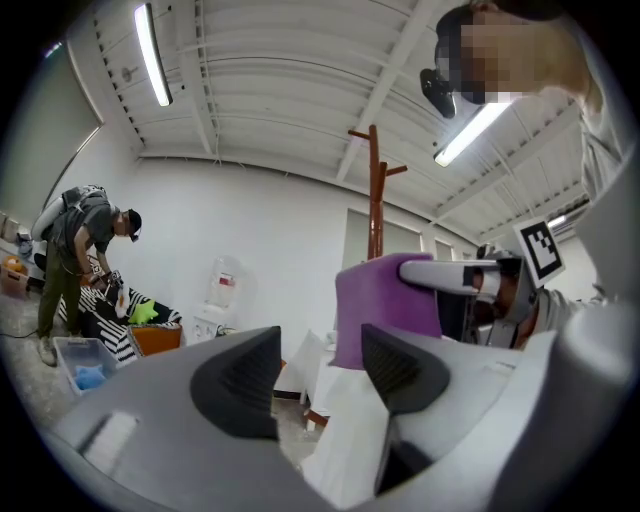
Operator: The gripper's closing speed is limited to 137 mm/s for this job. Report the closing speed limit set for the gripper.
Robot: The gripper's closing speed limit is 137 mm/s.
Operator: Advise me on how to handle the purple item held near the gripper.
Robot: Grip it gently by an edge.
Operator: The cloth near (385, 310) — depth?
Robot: 0.15 meters
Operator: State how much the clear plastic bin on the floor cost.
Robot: I can't tell what the bin cost from a photo.
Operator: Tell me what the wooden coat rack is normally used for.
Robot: It is normally used for hanging up coats, hats and bags.
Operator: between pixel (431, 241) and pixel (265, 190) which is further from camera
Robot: Pixel (431, 241)
